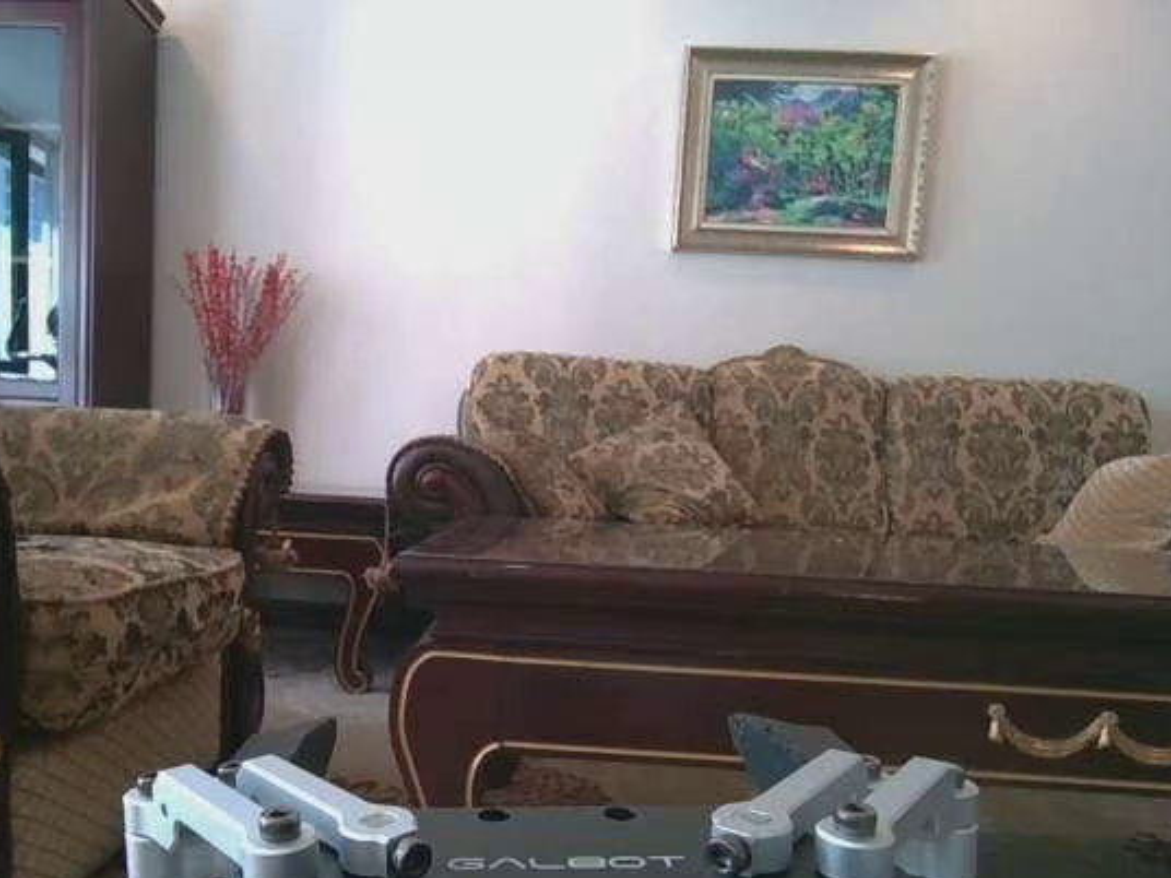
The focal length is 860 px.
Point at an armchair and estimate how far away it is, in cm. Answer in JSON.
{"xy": [25, 627], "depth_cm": 91.0}
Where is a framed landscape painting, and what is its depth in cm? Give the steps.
Location: (802, 143)
Edge pixels: (680, 146), (927, 157)
Size in pixels = sqrt((927 - 680)^2 + (157 - 146)^2) = 247 px
Actual size ≈ 79.3 cm
Distance from the camera = focal length * actual size / size in pixels = 860 * 79.3 / 247 = 276.1 cm
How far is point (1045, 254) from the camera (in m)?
2.78
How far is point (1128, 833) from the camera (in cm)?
153.4
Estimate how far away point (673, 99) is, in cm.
281.9
